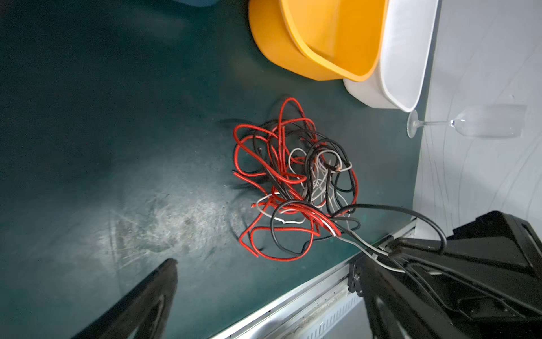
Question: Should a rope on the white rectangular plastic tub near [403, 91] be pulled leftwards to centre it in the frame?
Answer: Yes

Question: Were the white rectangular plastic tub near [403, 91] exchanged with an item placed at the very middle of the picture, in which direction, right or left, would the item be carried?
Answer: Right

